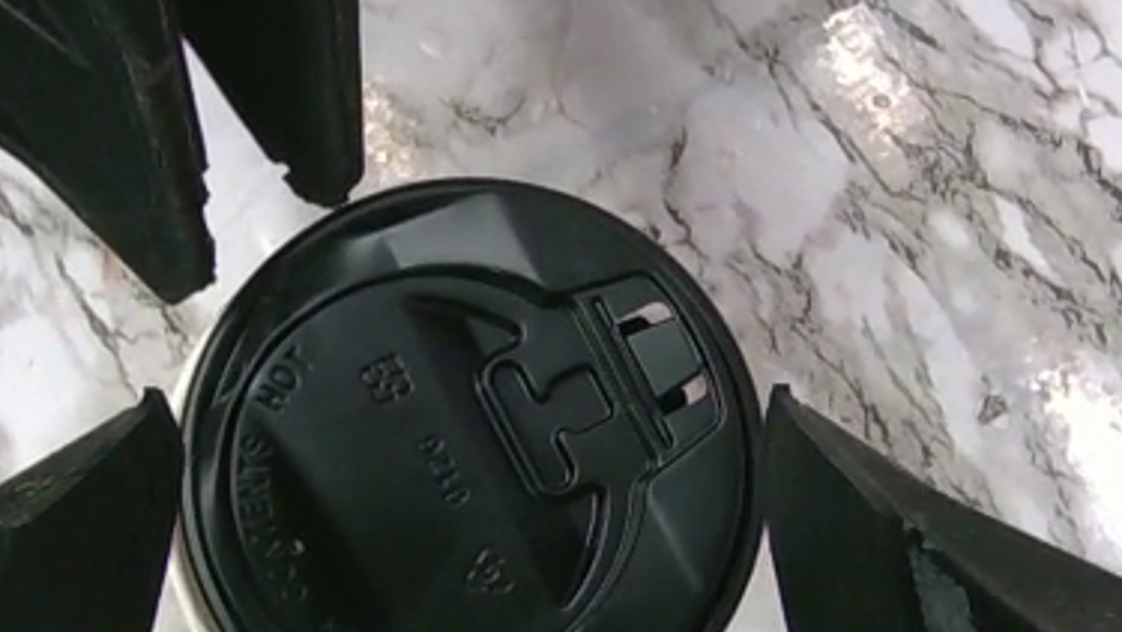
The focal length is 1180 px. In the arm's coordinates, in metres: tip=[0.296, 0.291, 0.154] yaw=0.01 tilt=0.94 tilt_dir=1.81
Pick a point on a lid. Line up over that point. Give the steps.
Lid: pixel (477, 408)
Where the gripper would land: (515, 423)
Offset right in the image: about -0.006 m
Offset up in the image: about 0.002 m
Image right, in the arm's axes = (cos(yaw), sin(yaw)) = (cos(0.01), sin(0.01)) = (1.000, 0.010)
Image up, in the arm's axes = (-sin(yaw), cos(yaw)) = (-0.010, 1.000)
Move = offset right * image right + offset up * image up = -0.006 * (1.000, 0.010) + 0.002 * (-0.010, 1.000) = (-0.006, 0.002) m
Target = tip + move = (0.296, 0.291) + (-0.006, 0.002) = (0.290, 0.293) m
Length of the move = sqrt((-0.006)^2 + 0.002^2) = 0.006 m
Lined up before moving (within 0.02 m)? 0.006 < 0.02, so yes
